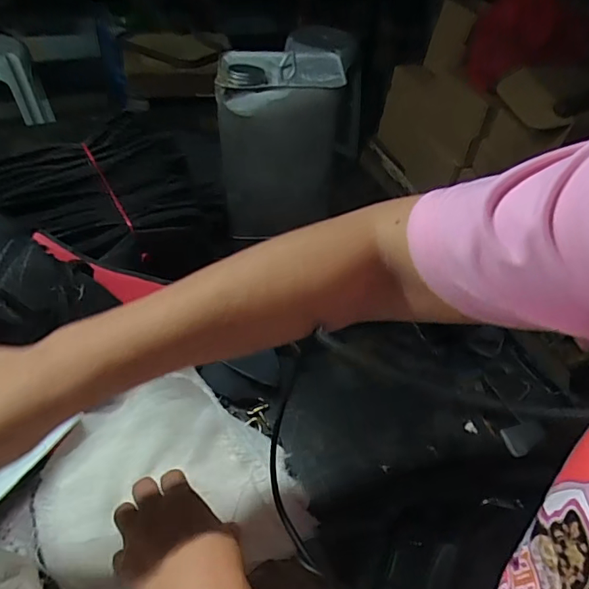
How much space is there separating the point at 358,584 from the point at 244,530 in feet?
0.351

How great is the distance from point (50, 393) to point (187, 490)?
0.147 m

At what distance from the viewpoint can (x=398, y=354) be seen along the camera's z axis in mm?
581

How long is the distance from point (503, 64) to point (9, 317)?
0.987 m

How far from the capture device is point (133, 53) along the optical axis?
5.621ft

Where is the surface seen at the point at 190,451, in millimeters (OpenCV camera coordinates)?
(-96, 145, 457)

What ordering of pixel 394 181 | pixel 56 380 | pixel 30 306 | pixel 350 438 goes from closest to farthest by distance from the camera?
pixel 56 380
pixel 30 306
pixel 350 438
pixel 394 181

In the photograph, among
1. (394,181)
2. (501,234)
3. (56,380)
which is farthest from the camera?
(394,181)

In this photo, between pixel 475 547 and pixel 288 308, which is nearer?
pixel 288 308

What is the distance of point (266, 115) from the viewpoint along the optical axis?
0.606 metres

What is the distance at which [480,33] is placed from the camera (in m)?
1.080

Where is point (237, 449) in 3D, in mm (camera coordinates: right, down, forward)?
(-52, 143, 455)

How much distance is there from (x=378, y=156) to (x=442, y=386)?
41.10 inches

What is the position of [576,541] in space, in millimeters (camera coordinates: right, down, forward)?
(146, 128, 257)

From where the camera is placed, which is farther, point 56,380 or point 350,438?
point 350,438

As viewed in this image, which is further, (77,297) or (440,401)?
(440,401)

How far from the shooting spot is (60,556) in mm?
390

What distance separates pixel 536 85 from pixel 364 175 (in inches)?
23.12

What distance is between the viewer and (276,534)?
0.411 m

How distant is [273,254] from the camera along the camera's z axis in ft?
1.051

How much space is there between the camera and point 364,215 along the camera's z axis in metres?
0.332

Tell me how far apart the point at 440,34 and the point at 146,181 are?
2.892ft

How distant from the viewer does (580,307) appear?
25.6 centimetres
